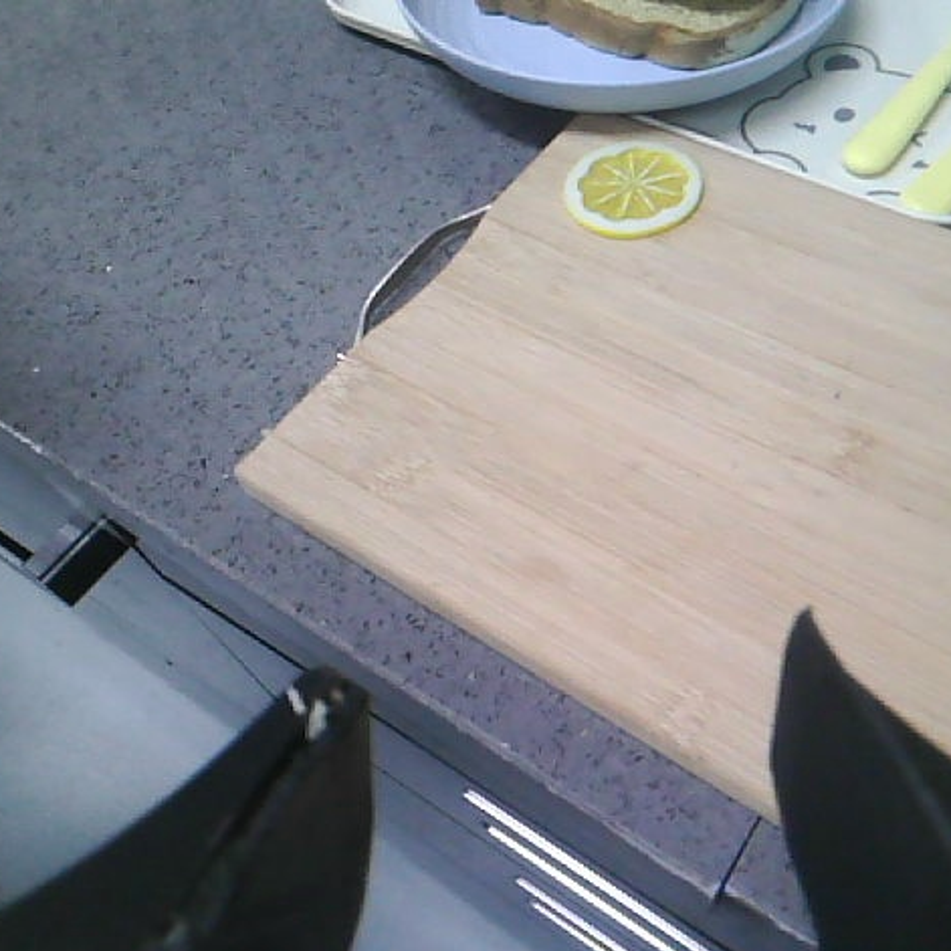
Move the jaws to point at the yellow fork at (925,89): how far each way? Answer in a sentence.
In the plane at right angles to the fingers, the tool must move to align with the yellow fork at (925,89) by 0.166 m right and 0.069 m up.
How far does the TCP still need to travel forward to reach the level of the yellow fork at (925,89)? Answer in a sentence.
Looking down the gripper's axis, the fingertips are behind the yellow fork at (925,89) by 0.386 m.
